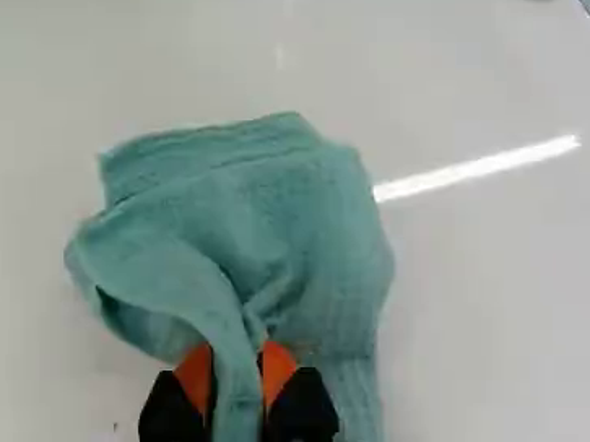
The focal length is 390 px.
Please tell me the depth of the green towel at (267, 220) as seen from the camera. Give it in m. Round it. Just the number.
0.17
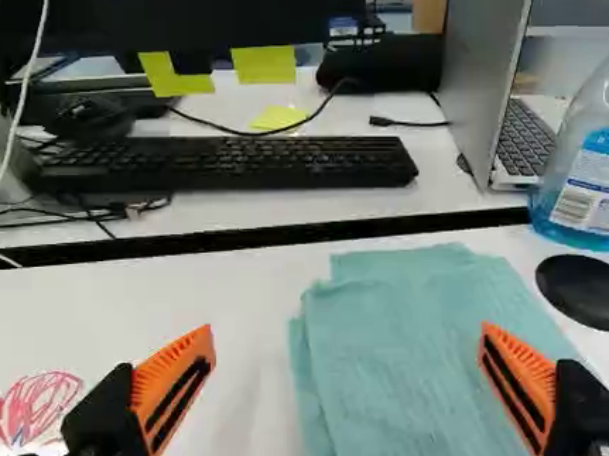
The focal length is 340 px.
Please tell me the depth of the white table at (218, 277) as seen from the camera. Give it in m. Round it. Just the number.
0.32
